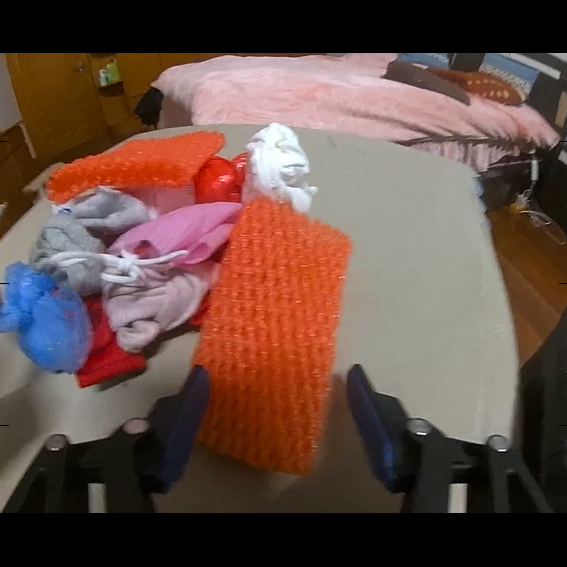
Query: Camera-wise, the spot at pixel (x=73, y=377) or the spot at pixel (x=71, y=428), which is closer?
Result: the spot at pixel (x=71, y=428)
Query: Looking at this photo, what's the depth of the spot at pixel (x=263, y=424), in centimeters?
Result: about 10.0 cm
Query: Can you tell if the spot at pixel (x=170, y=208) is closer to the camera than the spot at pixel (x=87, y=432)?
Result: no
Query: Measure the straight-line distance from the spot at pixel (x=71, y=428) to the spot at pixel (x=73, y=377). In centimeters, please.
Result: about 3.2 cm
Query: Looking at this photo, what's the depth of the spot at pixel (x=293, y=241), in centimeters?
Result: about 14.4 cm
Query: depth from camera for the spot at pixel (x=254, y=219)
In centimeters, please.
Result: about 14.7 cm
